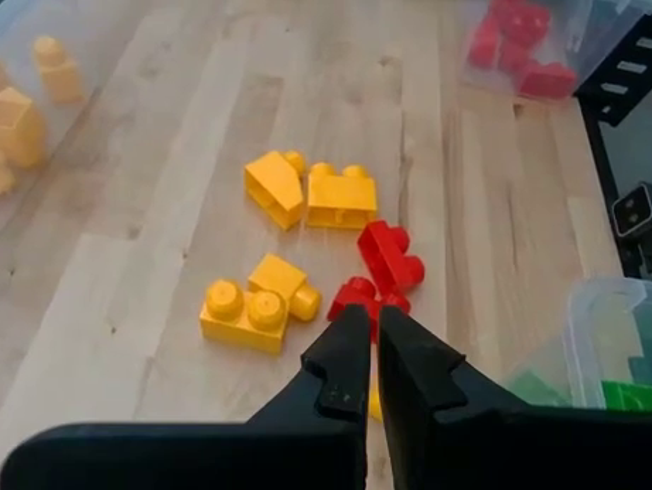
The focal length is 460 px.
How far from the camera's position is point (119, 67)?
0.51 meters

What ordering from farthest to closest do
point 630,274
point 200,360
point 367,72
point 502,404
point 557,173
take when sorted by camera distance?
point 367,72, point 557,173, point 630,274, point 200,360, point 502,404

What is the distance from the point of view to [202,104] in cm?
50.0

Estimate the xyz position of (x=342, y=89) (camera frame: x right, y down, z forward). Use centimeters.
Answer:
(1.9, -18.3, 54.5)

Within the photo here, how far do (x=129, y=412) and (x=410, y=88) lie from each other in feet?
1.52

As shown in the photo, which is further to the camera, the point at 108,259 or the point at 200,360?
the point at 108,259

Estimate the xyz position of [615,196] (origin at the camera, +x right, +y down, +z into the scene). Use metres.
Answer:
(0.323, -0.054, 0.516)

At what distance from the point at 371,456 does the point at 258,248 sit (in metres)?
0.20

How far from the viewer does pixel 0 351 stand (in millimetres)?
335

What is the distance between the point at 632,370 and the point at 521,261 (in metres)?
0.14

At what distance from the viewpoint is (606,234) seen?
0.49m

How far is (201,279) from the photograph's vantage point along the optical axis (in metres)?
0.39

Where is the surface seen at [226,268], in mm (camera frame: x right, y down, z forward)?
(-87, 21, 400)

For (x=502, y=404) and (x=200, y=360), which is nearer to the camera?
(x=502, y=404)

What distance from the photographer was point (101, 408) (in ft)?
1.07

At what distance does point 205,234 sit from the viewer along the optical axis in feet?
1.36

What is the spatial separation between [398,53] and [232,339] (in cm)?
43.6

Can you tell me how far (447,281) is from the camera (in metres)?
0.43

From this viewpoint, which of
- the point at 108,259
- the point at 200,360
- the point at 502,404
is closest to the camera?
the point at 502,404

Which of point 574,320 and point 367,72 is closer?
point 574,320

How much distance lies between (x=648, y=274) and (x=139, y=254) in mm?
483

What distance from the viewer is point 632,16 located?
0.47 metres

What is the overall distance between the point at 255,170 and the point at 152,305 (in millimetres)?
151
